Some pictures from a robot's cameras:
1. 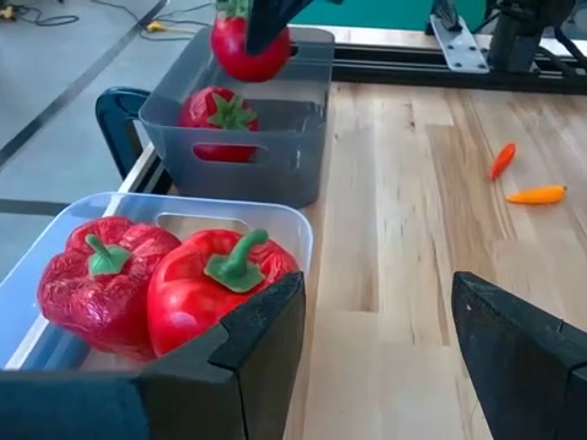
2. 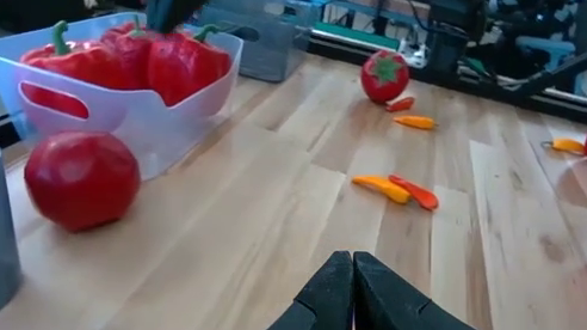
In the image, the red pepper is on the left.
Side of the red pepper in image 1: left.
